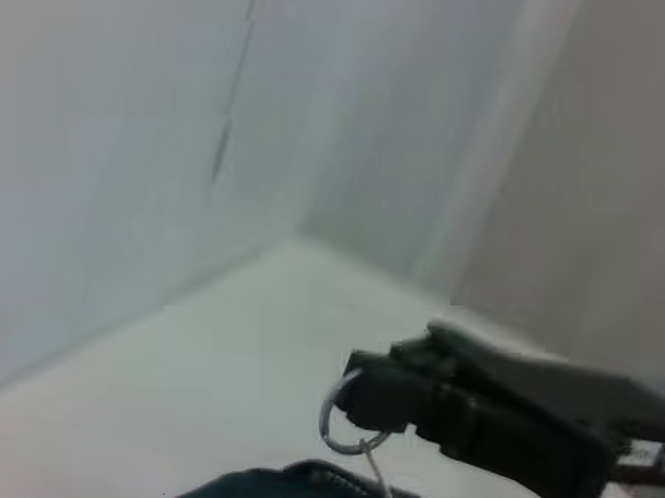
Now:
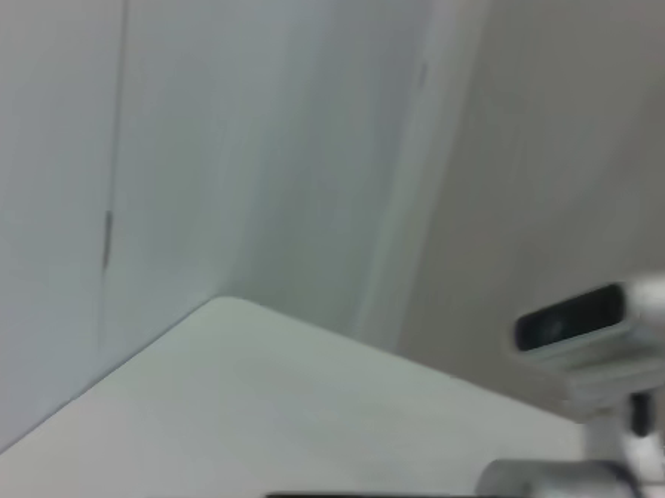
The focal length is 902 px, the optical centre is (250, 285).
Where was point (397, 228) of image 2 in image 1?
[458, 211]
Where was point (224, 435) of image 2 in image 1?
[295, 358]
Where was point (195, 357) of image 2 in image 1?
[271, 288]
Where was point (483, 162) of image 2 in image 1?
[550, 158]
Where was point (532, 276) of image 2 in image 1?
[581, 276]
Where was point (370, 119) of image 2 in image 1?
[455, 96]
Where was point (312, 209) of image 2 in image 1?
[389, 173]
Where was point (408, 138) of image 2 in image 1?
[485, 123]
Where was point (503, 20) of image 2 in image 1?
[593, 21]
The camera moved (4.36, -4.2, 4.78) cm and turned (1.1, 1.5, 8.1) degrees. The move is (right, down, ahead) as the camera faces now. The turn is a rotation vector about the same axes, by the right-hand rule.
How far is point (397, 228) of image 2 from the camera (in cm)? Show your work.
Match in image 1: (458, 211)
Lens distortion: small
Without the rotation = (458, 211) rotated by (-1.1, -1.5, -8.1) degrees = (422, 202)
Shift in y = 202 - 228 = -26 px
Pixels from centre = 202 - 285 = -83 px
Depth = (focal length × move down - pixels from centre × move ahead) / shift = (902 × (-4.2) - (-83) × 4.78) / (-26) = (-3788.4 - (-396.74)) / (-26) = -3391.66 / (-26) = 130.4 cm
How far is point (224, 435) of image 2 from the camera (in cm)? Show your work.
Match in image 1: (295, 358)
Lens distortion: small
Without the rotation = (295, 358) rotated by (-1.1, -1.5, -8.1) degrees = (283, 370)
Shift in y = 370 - 435 = -65 px
Pixels from centre = 370 - 285 = 85 px
Depth = (focal length × move down - pixels from centre × move ahead) / shift = (902 × (-4.2) - 85 × 4.78) / (-65) = (-3788.4 - 406.3) / (-65) = -4194.7 / (-65) = 64.5 cm
